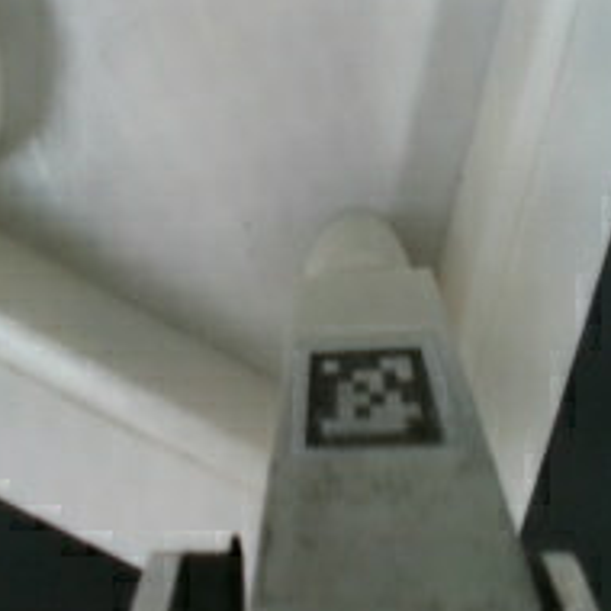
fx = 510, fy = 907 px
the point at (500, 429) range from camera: 0.121 metres
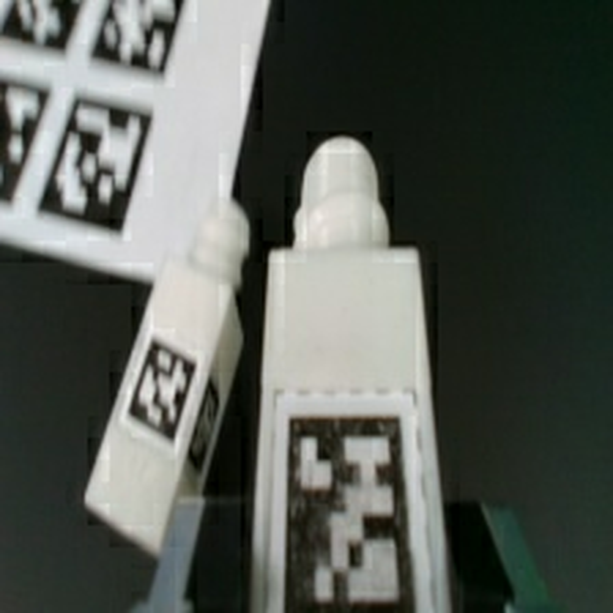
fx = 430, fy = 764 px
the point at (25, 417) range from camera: 0.190 metres
